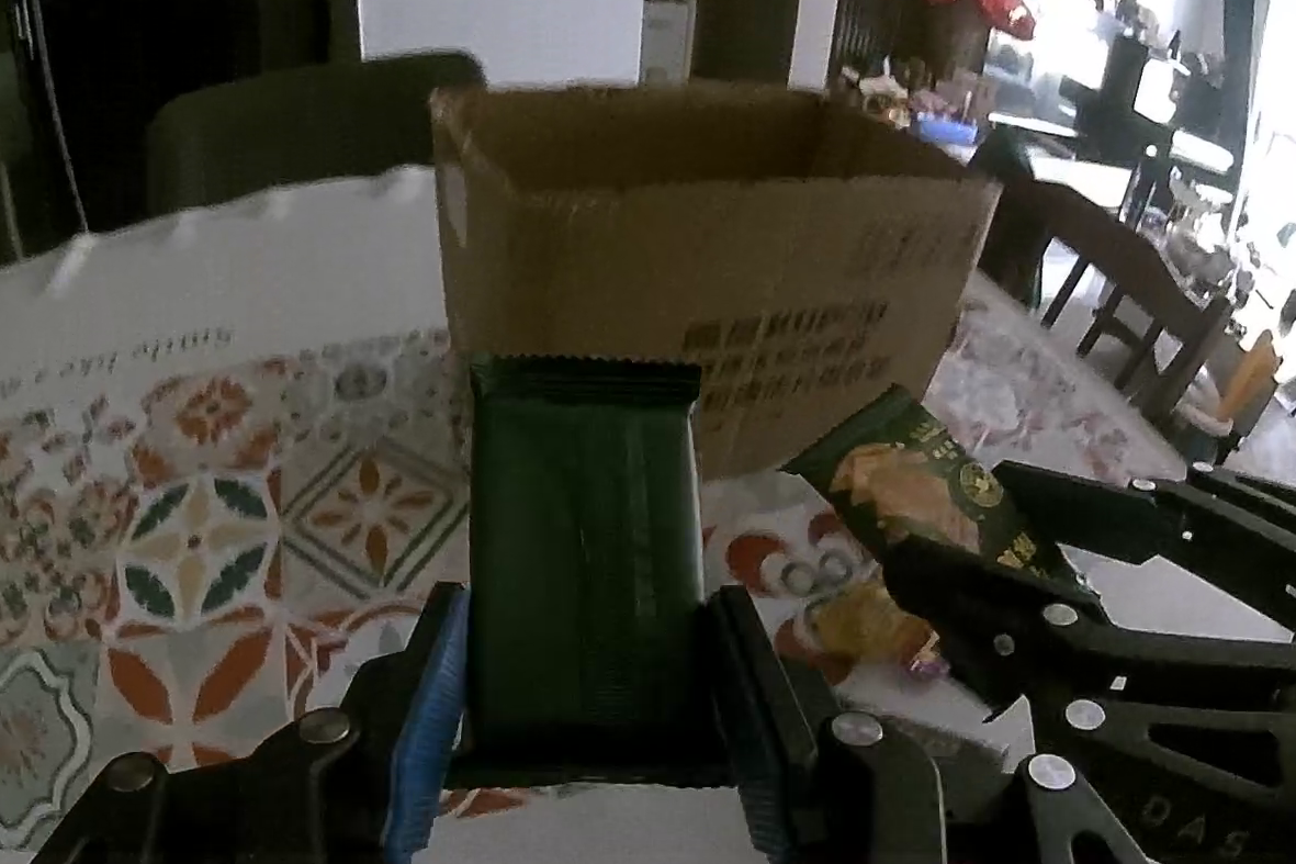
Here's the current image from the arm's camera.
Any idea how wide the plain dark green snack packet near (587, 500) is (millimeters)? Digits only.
43
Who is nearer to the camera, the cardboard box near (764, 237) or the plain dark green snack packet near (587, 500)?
plain dark green snack packet
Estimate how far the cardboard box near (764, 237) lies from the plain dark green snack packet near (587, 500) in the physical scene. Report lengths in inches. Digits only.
5.5
